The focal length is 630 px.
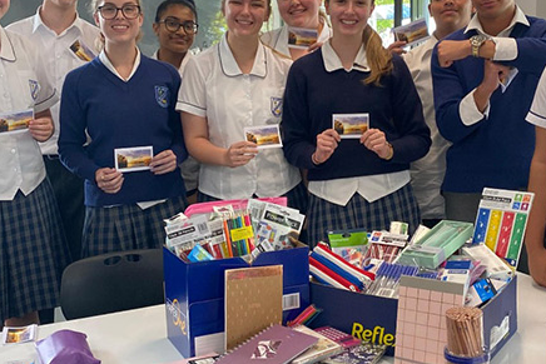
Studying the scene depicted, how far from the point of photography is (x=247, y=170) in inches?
103

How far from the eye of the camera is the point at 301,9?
2.97 meters

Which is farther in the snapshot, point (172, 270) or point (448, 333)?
point (172, 270)

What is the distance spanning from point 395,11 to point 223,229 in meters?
4.93

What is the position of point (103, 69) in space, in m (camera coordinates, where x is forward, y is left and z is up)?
(2.63, 0.70, 0.46)

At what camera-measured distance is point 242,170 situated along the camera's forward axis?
262cm

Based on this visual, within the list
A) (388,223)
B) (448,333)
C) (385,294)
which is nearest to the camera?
(448,333)

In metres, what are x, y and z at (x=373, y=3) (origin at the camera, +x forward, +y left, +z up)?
(2.55, -0.41, 0.73)

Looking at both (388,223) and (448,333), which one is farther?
(388,223)

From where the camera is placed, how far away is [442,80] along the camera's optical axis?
2.62 metres

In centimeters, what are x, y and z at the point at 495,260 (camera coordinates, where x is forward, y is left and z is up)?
(159, -57, -20)

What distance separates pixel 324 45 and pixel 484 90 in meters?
0.66

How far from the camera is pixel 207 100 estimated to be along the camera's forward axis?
104 inches

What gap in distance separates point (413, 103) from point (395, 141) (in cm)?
19

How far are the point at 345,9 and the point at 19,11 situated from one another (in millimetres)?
3106

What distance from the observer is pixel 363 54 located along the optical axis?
2543 millimetres

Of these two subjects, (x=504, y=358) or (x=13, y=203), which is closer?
(x=504, y=358)

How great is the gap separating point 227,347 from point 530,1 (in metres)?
5.01

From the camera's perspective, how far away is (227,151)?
2.51m

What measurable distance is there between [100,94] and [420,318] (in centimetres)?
169

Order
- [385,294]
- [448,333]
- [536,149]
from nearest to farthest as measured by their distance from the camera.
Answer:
[448,333] → [385,294] → [536,149]

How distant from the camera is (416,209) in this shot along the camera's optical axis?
8.67 ft

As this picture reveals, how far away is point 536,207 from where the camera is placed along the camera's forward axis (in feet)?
6.43
